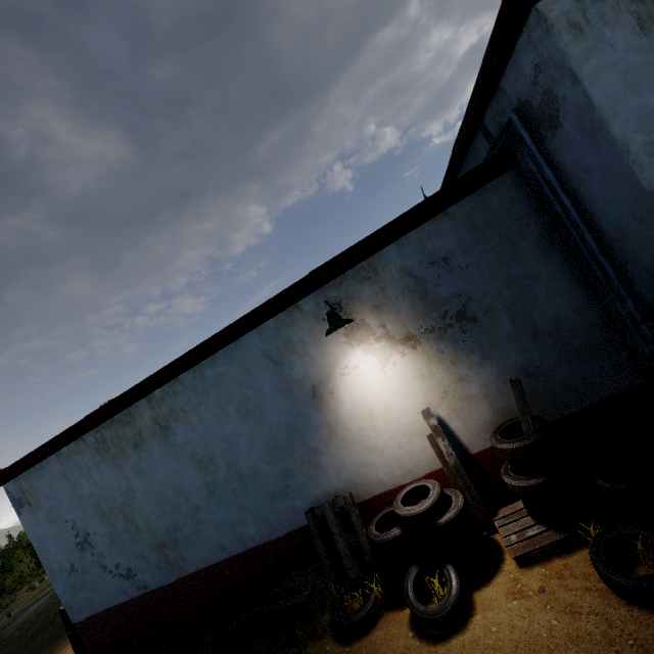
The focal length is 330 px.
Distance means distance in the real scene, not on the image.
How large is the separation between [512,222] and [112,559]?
9017 millimetres

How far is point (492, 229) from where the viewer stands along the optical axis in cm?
435

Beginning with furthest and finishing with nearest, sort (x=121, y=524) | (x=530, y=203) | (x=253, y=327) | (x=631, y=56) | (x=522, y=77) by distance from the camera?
(x=121, y=524) > (x=253, y=327) > (x=530, y=203) > (x=522, y=77) > (x=631, y=56)

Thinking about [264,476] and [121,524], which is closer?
[264,476]

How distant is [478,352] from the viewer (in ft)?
14.8

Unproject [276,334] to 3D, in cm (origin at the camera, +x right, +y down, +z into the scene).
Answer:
(-80, 12, 517)

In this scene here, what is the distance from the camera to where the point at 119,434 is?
6.03m

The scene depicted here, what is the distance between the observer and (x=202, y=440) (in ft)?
18.5

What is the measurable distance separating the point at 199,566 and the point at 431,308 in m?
6.03

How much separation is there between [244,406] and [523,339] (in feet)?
14.0

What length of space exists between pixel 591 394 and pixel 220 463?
561 cm

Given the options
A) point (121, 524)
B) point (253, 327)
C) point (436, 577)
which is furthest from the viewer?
point (121, 524)

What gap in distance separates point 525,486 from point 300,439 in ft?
10.1

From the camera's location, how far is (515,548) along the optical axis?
371 cm

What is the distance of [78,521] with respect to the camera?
253 inches

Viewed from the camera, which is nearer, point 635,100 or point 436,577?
point 635,100

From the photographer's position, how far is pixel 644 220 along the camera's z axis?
284cm

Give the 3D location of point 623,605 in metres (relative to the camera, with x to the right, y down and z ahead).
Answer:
(2.55, 2.39, 2.81)

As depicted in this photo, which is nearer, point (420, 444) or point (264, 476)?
point (420, 444)

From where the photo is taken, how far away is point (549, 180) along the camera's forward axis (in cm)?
378

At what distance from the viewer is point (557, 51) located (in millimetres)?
2723

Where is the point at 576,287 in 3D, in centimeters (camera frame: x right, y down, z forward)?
(320, -50, 418)

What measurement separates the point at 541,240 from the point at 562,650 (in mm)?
4179
